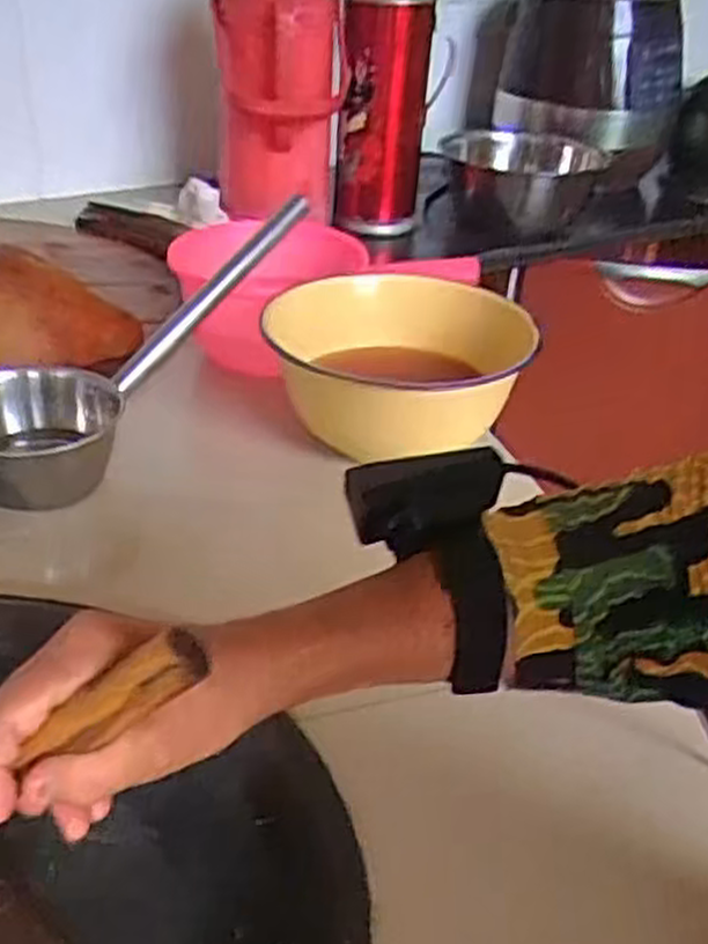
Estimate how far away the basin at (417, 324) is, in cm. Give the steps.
Edges: (262, 333), (540, 335)
Actual size: about 26.4 cm
Size in pixels = sqrt((540 - 262)^2 + (335 - 333)^2) = 278 px
Focal length: about 910 px
Depth = focal length * actual size / size in pixels = 910 * 26.4 / 278 = 86.4 cm
